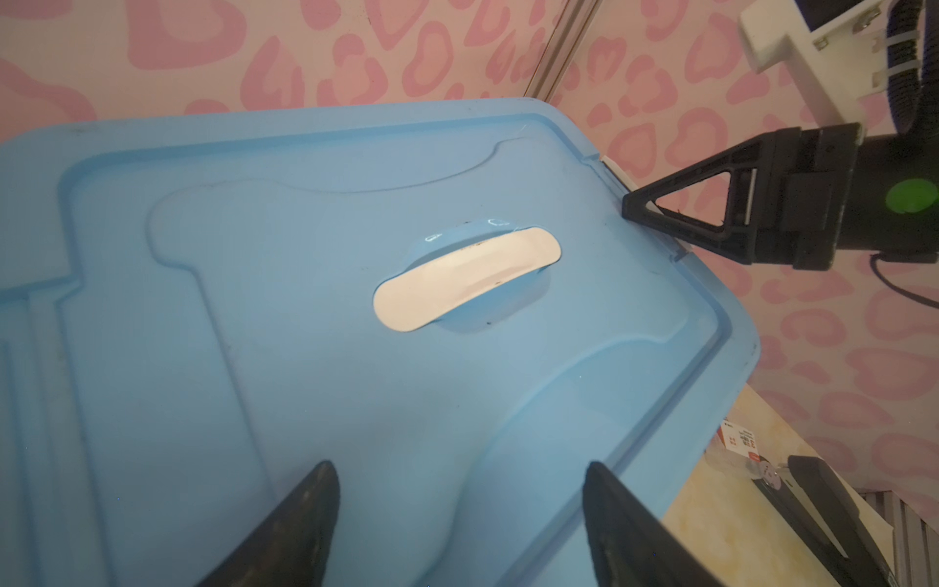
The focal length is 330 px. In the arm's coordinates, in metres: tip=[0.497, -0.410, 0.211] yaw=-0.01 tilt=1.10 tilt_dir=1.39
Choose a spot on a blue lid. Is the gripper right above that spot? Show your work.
Blue lid: pixel (305, 355)
Going straight down, the gripper lands at: (438, 489)
Error right in the image ≈ -0.049 m
Error up in the image ≈ 0.037 m
Image right, in the arm's axes = (cos(yaw), sin(yaw)) = (cos(-0.01), sin(-0.01)) = (1.000, -0.010)
Image up, in the arm's axes = (-sin(yaw), cos(yaw)) = (0.010, 1.000)
Move = error right · image right + error up · image up = -0.049 · (1.000, -0.010) + 0.037 · (0.010, 1.000) = (-0.049, 0.037) m
New position = tip + move = (0.497, -0.410) + (-0.049, 0.037) = (0.448, -0.373) m
Length of the move = √((-0.049)² + 0.037²) = 0.061 m
Lined up (within 0.02 m)? 0.061 ≥ 0.02, so no
